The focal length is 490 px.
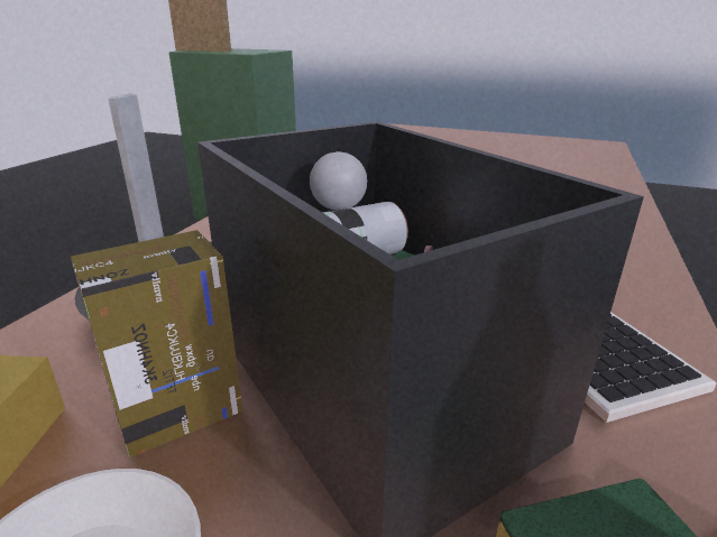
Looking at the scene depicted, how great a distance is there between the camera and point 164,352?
1.239 ft

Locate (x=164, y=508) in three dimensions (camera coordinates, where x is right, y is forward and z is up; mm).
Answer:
(-136, 341, -168)

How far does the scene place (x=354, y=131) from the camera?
518mm

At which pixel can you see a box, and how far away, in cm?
(162, 335), 37.1 cm

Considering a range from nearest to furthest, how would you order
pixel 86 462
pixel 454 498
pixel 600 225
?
pixel 600 225 → pixel 454 498 → pixel 86 462

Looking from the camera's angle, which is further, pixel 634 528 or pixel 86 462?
pixel 86 462

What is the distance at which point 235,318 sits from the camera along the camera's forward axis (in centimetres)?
48.3

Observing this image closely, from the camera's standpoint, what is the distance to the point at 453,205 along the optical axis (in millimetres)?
457

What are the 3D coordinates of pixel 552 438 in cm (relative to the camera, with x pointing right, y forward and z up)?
(15.5, 38.8, -13.6)

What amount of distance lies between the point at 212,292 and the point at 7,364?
19.6 centimetres

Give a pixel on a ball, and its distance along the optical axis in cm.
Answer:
[338,181], 44.7 cm

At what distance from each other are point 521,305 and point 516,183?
139 mm

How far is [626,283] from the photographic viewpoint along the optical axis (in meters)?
0.672

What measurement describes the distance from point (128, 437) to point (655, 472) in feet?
1.384

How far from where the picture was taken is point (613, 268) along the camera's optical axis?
0.331 metres

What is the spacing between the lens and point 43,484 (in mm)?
374

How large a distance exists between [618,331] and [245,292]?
407mm

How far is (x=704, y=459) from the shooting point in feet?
1.320
